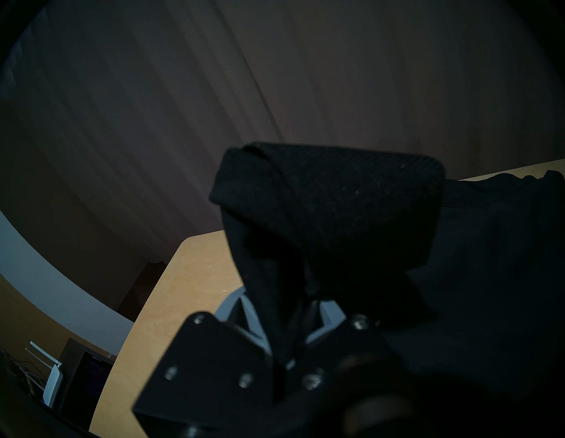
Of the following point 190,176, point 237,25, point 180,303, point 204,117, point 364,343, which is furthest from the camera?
point 190,176

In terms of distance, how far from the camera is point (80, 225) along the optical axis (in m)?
1.526

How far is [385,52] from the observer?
561mm

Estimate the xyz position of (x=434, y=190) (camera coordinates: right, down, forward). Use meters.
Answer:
(0.058, -0.010, 0.074)

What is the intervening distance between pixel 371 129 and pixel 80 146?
1.554 metres

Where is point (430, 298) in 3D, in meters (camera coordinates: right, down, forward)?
(0.131, 0.071, 0.170)

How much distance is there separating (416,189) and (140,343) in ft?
1.294

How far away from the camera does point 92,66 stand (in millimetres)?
716

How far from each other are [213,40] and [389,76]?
57.3cm

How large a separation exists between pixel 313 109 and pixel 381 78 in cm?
24.1

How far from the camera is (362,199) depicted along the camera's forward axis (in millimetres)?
75

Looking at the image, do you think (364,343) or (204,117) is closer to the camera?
(364,343)

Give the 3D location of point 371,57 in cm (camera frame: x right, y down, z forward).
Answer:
(28.1, -48.7, 58.1)

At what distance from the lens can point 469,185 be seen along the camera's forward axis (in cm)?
23.4

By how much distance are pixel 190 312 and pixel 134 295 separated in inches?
78.96

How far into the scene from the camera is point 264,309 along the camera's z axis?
8.6 centimetres

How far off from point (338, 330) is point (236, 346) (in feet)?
0.113

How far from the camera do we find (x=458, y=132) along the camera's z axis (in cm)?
65.3

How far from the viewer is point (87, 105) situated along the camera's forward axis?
0.863 metres

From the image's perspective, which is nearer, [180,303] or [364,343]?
[364,343]

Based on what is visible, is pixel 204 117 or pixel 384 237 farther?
pixel 204 117

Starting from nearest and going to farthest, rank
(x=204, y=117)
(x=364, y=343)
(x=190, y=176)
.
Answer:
1. (x=364, y=343)
2. (x=204, y=117)
3. (x=190, y=176)

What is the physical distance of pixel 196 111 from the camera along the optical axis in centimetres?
80.2
